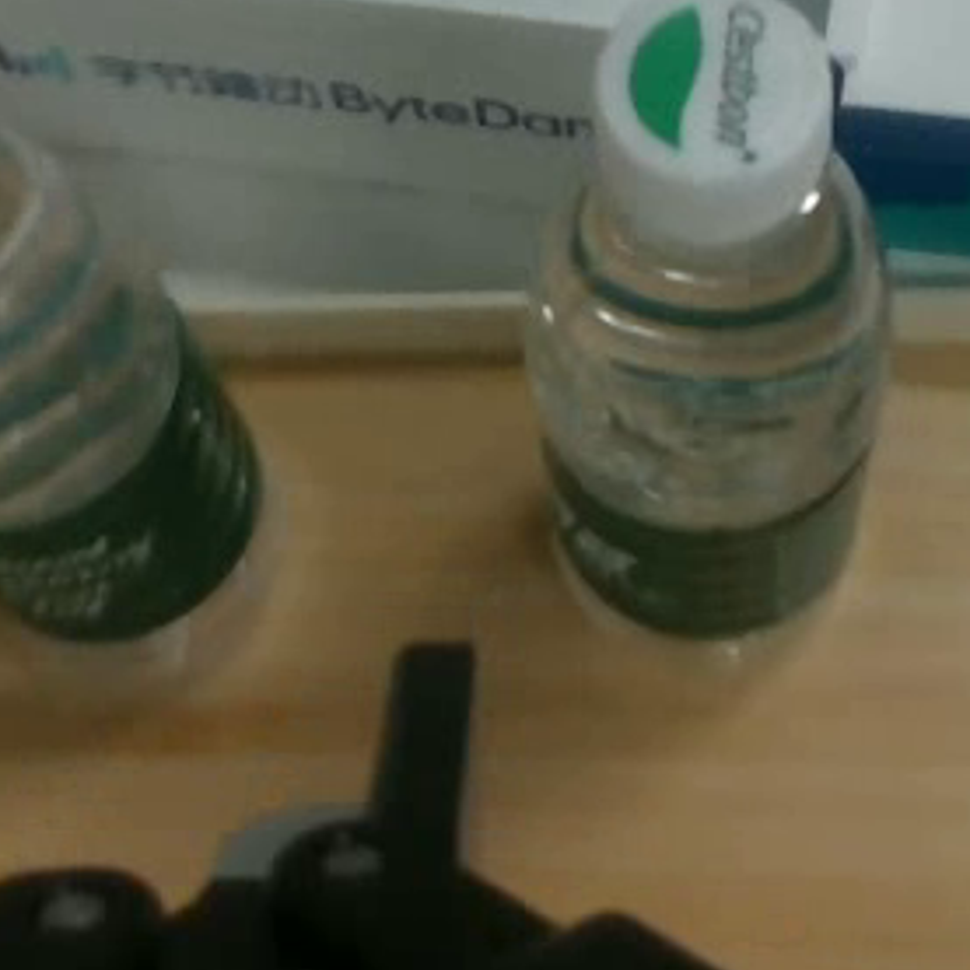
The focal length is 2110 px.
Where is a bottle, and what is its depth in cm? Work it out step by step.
Position in the image: (709, 316)
Opposite edges: (536, 283), (886, 356)
Span in pixels = √((886 - 536)² + (356 - 283)²) = 358 px
True span ≈ 5.6 cm
Depth = focal length × true span / span in pixels = 2110 × 5.6 / 358 = 33.0 cm
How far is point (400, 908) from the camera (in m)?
0.128
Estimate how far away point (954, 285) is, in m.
0.471
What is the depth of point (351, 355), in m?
0.471
